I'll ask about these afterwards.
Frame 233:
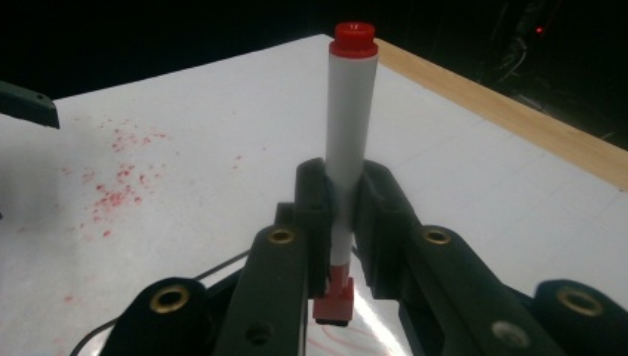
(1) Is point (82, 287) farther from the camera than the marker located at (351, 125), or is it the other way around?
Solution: point (82, 287)
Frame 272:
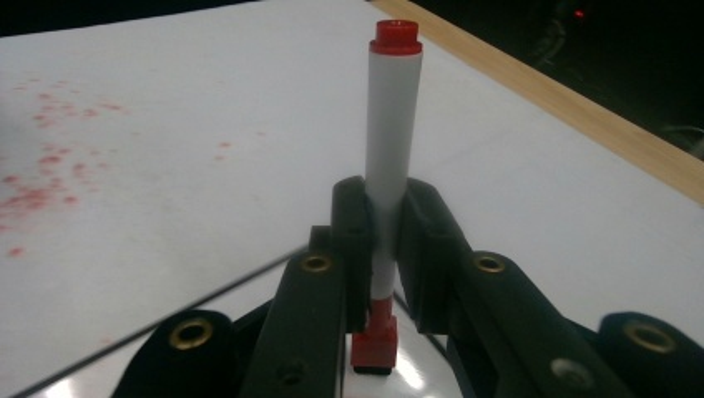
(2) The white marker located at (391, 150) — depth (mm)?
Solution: 84
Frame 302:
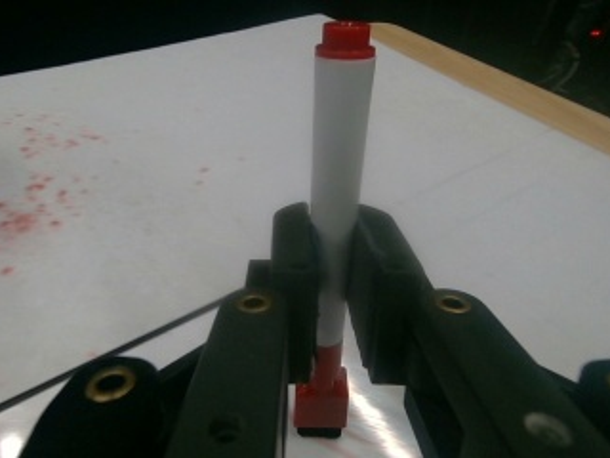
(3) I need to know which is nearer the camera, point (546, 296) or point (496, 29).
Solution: point (546, 296)
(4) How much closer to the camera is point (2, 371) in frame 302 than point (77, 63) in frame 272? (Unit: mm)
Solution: 111
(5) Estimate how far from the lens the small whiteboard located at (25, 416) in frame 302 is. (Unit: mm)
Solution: 135
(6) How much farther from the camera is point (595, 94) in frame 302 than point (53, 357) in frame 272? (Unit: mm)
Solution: 1395
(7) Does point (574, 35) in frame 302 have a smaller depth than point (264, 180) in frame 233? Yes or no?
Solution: No.
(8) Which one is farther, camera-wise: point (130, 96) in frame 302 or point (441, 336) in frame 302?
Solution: point (130, 96) in frame 302
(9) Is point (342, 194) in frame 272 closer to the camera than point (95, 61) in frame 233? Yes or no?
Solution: Yes.
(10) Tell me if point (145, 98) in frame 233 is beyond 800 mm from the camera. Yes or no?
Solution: No.
